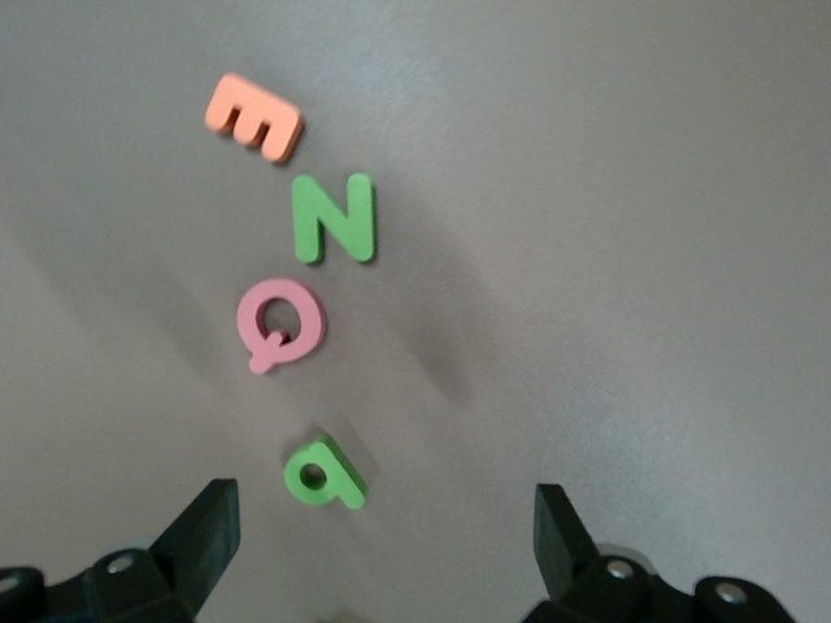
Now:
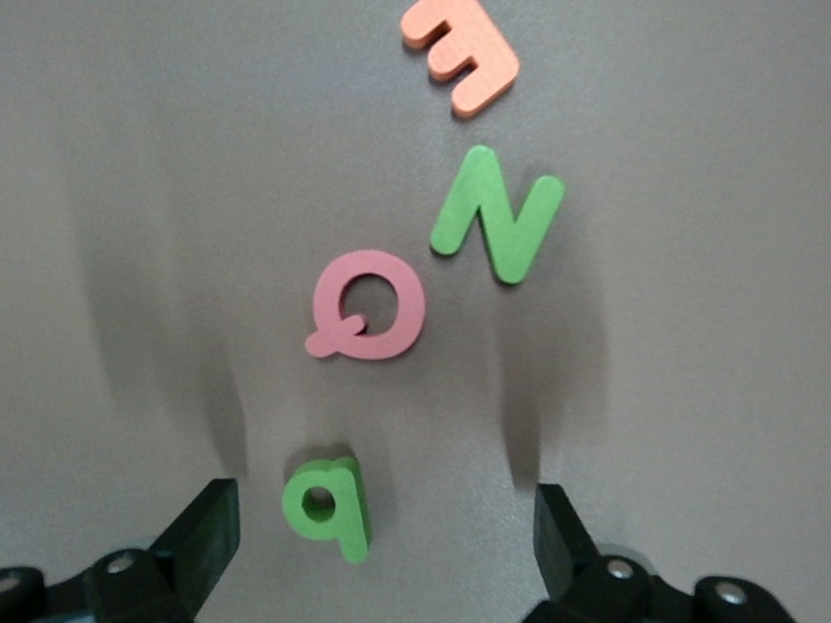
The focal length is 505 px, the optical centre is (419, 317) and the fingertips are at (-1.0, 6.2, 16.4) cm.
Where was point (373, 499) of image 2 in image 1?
[354, 458]
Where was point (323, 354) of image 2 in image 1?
[266, 369]
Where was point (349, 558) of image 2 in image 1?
[353, 506]
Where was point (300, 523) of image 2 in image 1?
[304, 495]
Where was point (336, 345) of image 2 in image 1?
[271, 359]
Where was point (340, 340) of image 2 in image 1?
[272, 354]
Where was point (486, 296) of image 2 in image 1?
[358, 276]
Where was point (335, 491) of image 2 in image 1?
[320, 462]
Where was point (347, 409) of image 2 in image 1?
[304, 400]
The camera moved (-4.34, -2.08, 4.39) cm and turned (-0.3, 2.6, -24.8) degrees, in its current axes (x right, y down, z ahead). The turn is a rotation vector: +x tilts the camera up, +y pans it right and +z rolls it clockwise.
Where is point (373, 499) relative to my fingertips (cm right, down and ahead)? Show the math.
Same point in image 1: (354, 458)
Lens distortion: small
Corrected for the turn = (354, 458) rotated by (0.3, -2.6, 24.8) degrees = (278, 411)
Shift in x = 278 − 373 = -95 px
Pixels from centre = 278 − 419 = -141 px
Depth = (focal length × move right − pixels from centre × move ahead) / shift = (505 × (-4.34) − (-141) × 4.39) / (-95) = (-2191.7 − (-618.99)) / (-95) = -1572.71 / (-95) = 16.6 cm
Right of the camera = (x − centre x) × depth / focal length = (373 − 419) × 16.6 / 505 = -1.5 cm
Down from the camera = (y − centre y) × depth / focal length = (499 − 317) × 16.6 / 505 = 6.0 cm
Offset = (right, down, depth) − fingertips = (-1.5, 6.0, 16.6) − (-1.0, 6.2, 16.4) = (-0.5, -0.2, 0.2) cm
If I closed now, would that point be between the fingertips? yes
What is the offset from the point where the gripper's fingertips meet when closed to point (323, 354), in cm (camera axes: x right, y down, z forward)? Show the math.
Same point in image 1: (266, 369)
Lens distortion: small
Corrected for the turn = (266, 369) rotated by (0.3, -2.6, 24.8) degrees = (234, 292)
Shift in x = 234 − 323 = -89 px
Pixels from centre = 234 − 419 = -185 px
Depth = (focal length × move right − pixels from centre × move ahead) / shift = (505 × (-4.34) − (-185) × 4.39) / (-89) = (-2191.7 − (-812.15)) / (-89) = -1379.55 / (-89) = 15.5 cm
Right of the camera = (x − centre x) × depth / focal length = (323 − 419) × 15.5 / 505 = -2.9 cm
Down from the camera = (y − centre y) × depth / focal length = (354 − 317) × 15.5 / 505 = 1.1 cm
Offset = (right, down, depth) − fingertips = (-2.9, 1.1, 15.5) − (-1.0, 6.2, 16.4) = (-1.9, -5.1, -0.9) cm
If I closed now, would that point be between the fingertips? no
